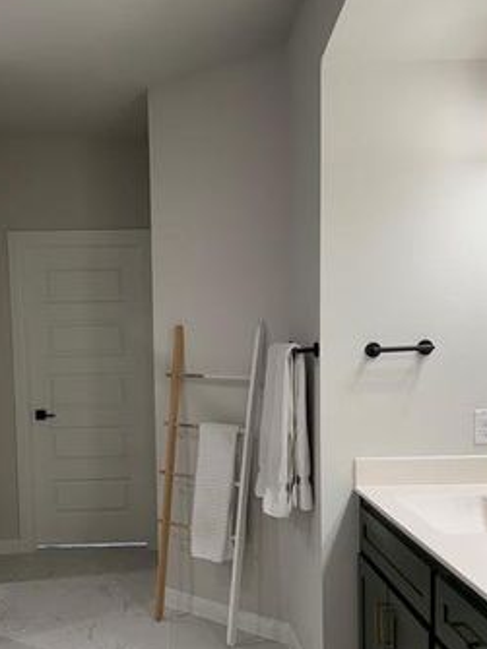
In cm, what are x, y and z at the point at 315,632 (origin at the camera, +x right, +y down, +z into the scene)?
(27, 116, 274)

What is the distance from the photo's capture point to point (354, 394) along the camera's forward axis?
8.64ft

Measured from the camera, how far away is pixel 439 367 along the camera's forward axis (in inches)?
104

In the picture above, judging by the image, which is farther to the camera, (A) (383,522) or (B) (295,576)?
(B) (295,576)

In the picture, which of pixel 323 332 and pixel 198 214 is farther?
pixel 198 214

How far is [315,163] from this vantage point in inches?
109

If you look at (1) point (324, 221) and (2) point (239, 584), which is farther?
(2) point (239, 584)

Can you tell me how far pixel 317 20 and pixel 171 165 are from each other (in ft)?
3.88

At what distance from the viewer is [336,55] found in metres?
2.61

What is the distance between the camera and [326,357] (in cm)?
264

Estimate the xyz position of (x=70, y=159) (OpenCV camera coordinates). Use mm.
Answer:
(-1106, -1044, 4815)

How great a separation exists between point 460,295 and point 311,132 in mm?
800

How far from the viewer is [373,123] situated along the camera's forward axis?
265cm

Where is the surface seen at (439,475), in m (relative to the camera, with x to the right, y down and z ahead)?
(0.67, 0.53, 2.63)

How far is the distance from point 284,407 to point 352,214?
28.7 inches

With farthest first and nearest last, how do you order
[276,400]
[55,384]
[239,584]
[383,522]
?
1. [55,384]
2. [239,584]
3. [276,400]
4. [383,522]

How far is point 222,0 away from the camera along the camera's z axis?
286 centimetres

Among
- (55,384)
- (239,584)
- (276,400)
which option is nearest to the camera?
(276,400)

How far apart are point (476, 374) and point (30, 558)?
317 centimetres

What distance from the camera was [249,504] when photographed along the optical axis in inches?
139

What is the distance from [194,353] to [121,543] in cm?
188

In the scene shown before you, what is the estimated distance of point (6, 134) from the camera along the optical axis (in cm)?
466

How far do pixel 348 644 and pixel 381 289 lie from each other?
4.16ft
